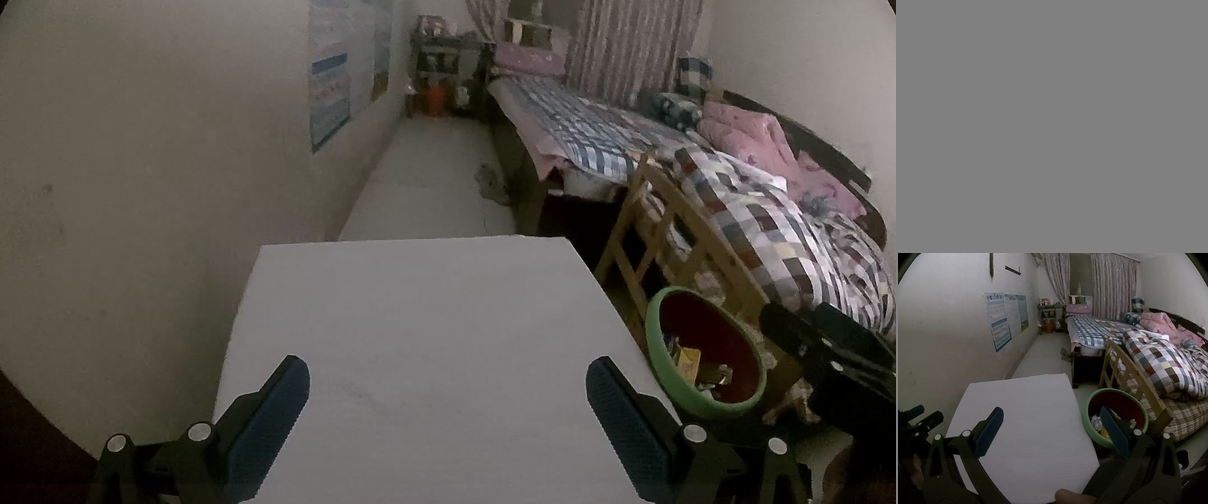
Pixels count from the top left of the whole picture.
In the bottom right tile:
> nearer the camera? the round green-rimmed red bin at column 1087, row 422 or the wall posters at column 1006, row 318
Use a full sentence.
Comparing the round green-rimmed red bin at column 1087, row 422 and the wall posters at column 1006, row 318, the smaller distance from the camera belongs to the round green-rimmed red bin.
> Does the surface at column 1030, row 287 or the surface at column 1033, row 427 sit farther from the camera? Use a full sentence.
Between the surface at column 1030, row 287 and the surface at column 1033, row 427, the one lying at greater depth is the surface at column 1030, row 287.
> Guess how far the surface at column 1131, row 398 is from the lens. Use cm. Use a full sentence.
The distance from the camera to the surface at column 1131, row 398 is 39.5 centimeters.
